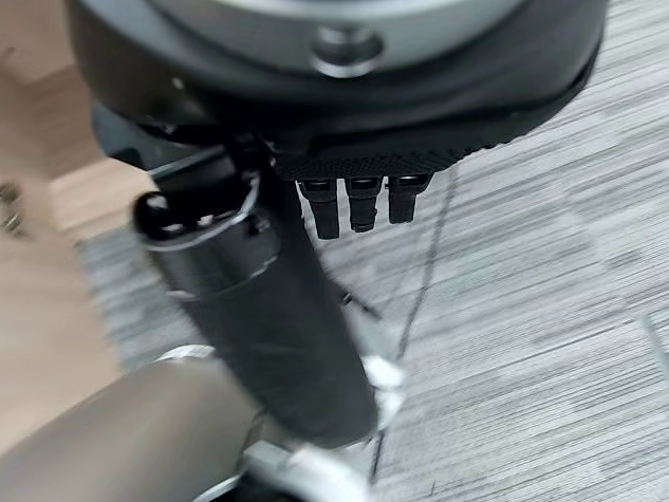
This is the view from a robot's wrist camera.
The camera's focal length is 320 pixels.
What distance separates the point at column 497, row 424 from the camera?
Somewhere near 52.8 cm.
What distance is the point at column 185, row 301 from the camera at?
Roughly 7.3 cm.
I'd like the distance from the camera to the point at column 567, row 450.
51.3 cm or so.
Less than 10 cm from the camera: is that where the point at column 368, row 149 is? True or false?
true
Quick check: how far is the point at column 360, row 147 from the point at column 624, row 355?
roughly 70.0 cm
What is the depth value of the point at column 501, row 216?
Approximately 58.5 cm.
